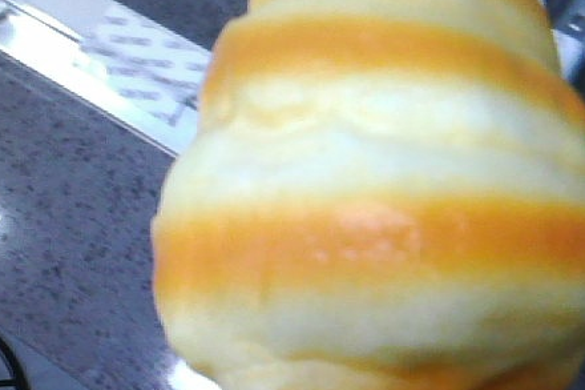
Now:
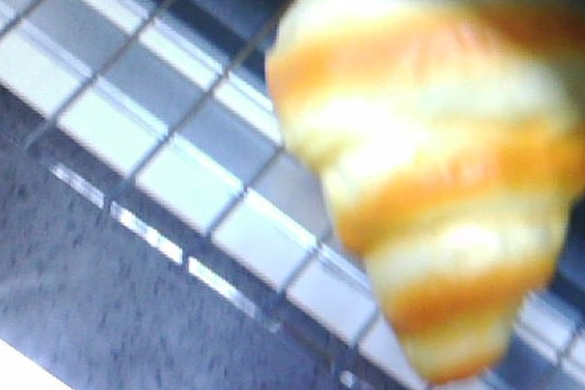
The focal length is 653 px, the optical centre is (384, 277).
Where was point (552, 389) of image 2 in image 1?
out of view
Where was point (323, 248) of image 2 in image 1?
out of view
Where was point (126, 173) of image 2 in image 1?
out of view
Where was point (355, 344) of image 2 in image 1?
out of view
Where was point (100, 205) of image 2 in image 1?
out of view
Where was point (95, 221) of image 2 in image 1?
out of view
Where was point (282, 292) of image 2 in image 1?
out of view
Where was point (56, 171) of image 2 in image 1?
out of view
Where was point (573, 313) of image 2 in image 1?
out of view
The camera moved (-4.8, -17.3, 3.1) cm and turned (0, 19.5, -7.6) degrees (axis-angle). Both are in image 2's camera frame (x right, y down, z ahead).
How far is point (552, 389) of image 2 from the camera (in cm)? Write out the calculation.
In image 1: out of view, so can't triangulate
Depth by eye ≈ 21.3 cm
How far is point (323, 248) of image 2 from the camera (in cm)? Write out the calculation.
In image 1: out of view, so can't triangulate
Depth by eye ≈ 21.3 cm
